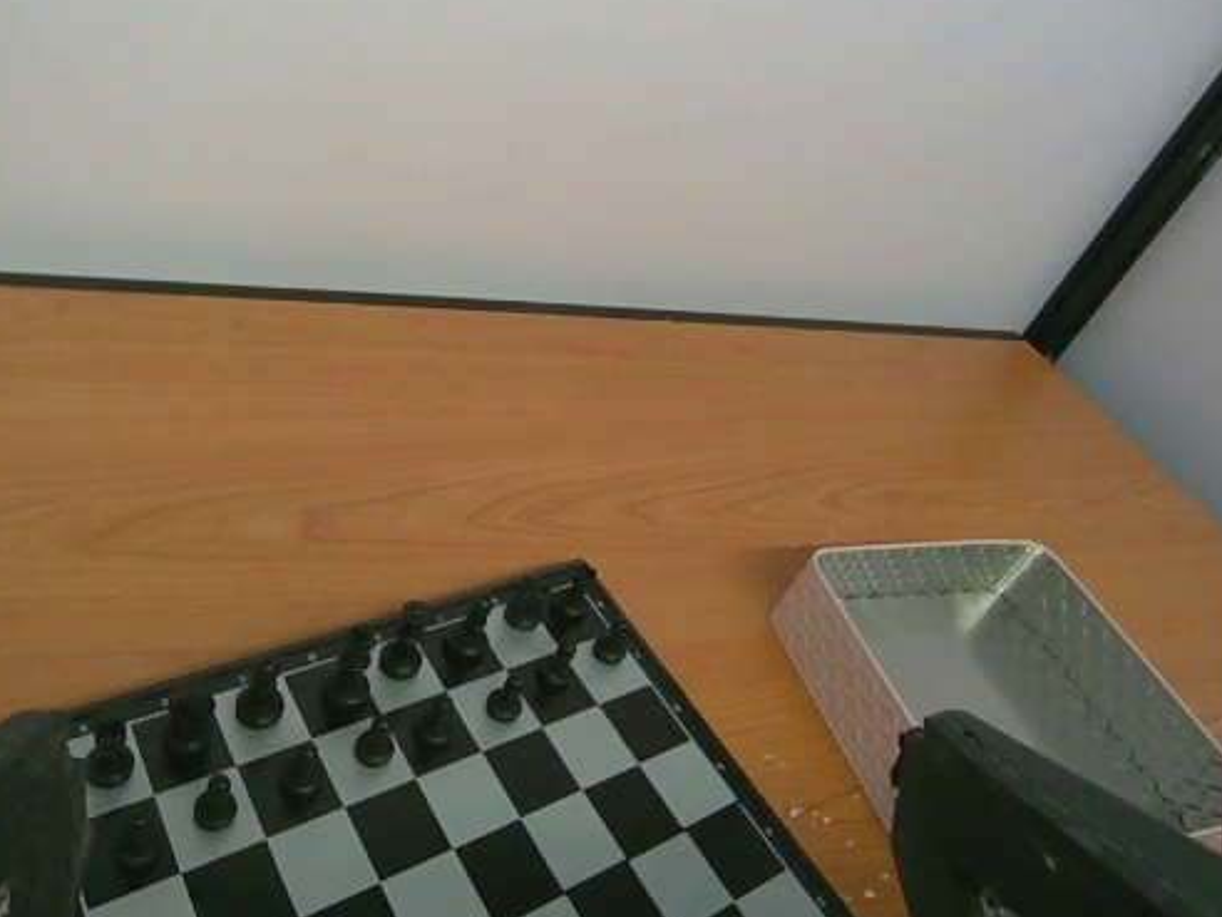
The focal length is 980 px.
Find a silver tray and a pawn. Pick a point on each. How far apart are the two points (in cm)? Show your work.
Silver tray: pixel (897, 632), depth ≈ 54.3 cm
Pawn: pixel (214, 806), depth ≈ 34.7 cm
Gap across the image ≈ 33.1 cm
Depth gap = 54.3 - 34.7 = 19.6 cm
Total distance = √(gap across the image² + depth gap²) = √(33.1² + 19.6²) = 38.5 cm
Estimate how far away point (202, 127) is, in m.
0.584
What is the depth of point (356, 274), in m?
0.687
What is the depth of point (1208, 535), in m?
0.704
